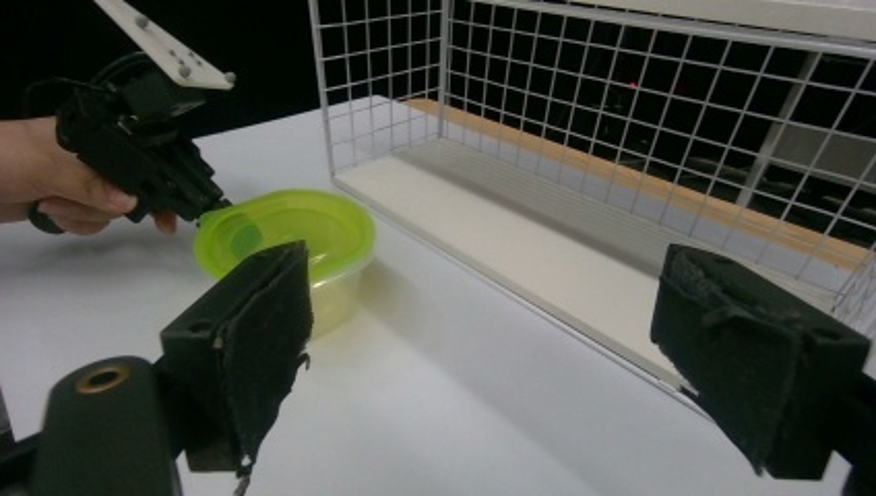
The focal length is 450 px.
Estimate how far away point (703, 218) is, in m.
0.422
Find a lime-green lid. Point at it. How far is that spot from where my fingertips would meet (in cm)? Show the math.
Where the fingertips would meet: pixel (472, 273), depth ~ 11.2 cm
Lime-green lid: pixel (315, 215), depth ~ 33.2 cm
Ahead = object depth - fingertip depth = 33.2 - 11.2 = 22.0 cm
Right of the fingertips ~ -9.9 cm
Down from the fingertips ~ -3.0 cm
Straight-line distance = sqrt(ahead**2 + right**2 + down**2) = sqrt(22.0**2 + (-9.9)**2 + (-3.0)**2) = 24.3 cm
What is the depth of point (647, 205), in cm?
43.4
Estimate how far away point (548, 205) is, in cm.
41.0
